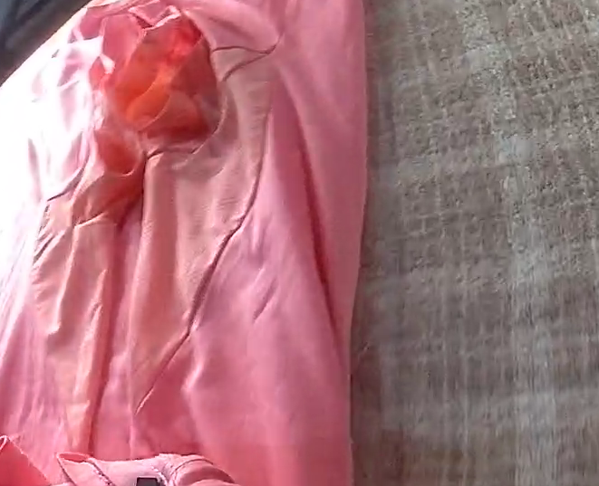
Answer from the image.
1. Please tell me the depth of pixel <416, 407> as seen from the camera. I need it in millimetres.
Around 156 mm.
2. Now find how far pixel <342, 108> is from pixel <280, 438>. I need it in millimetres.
Roughly 117 mm.
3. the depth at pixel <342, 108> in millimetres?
Its depth is about 201 mm.
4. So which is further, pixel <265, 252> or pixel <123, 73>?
Looks like pixel <123, 73>.
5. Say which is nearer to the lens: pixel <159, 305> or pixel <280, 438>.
Pixel <280, 438>, I think.
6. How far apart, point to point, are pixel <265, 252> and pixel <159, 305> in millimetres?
Around 55 mm.
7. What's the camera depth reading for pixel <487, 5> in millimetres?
The camera is 192 mm from pixel <487, 5>.
